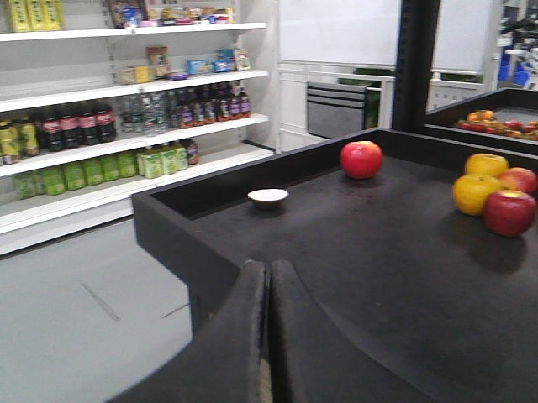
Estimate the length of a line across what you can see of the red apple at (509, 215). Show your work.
Real size ≈ 8.0 cm
Edges: (508, 236), (511, 190)
Size in the image = sqrt((511 - 508)^2 + (236 - 190)^2) = 46 px
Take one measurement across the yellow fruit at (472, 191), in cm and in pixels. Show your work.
Real size ≈ 8.2 cm
Edges: (459, 209), (486, 174)
Size in the image = sqrt((486 - 459)^2 + (209 - 174)^2) = 44 px
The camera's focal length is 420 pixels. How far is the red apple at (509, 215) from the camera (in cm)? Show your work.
Distance from the camera = focal length * real size / size in the image = 420 * 8.0 / 46 = 73.0 cm
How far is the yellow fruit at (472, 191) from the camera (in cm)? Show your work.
Distance from the camera = focal length * real size / size in the image = 420 * 8.2 / 44 = 78.3 cm
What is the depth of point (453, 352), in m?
0.475
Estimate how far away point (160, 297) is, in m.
1.759
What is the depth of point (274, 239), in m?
0.731
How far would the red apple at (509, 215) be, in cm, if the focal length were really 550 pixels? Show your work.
Distance from the camera = focal length * real size / size in the image = 550 * 8.0 / 46 = 95.7 cm
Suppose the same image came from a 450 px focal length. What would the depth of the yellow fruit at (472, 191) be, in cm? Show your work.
Distance from the camera = focal length * real size / size in the image = 450 * 8.2 / 44 = 83.9 cm
